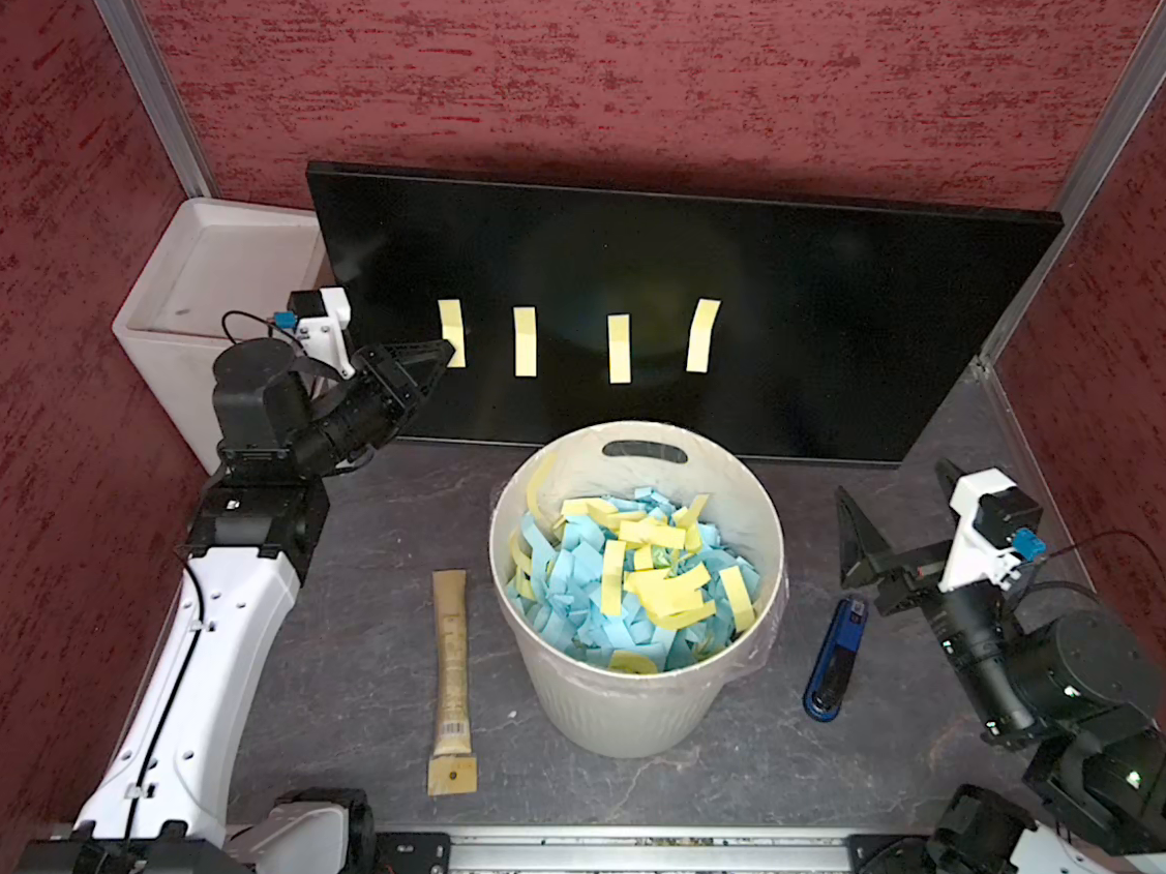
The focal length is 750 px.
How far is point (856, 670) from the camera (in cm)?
88.6
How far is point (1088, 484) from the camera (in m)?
1.03
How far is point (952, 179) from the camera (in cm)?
103.5
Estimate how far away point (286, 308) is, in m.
0.66
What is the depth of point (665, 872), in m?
0.77
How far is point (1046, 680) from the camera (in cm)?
46.3
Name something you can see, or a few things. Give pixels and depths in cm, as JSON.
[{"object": "pile of discarded notes", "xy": [636, 580], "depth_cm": 70.2}, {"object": "beige plastic waste bin", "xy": [608, 712], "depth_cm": 68.7}, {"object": "black flat monitor", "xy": [784, 320], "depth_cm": 123.6}, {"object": "white plastic drawer unit", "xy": [217, 279], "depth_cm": 98.8}]
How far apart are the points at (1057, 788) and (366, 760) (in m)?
0.66
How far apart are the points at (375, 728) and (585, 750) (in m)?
0.24
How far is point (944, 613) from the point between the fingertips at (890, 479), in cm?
12.0
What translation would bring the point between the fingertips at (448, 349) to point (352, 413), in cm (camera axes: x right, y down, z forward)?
-6.0, 6.1, -9.7
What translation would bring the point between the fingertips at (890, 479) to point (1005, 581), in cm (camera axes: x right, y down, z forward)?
3.7, 6.1, -11.0
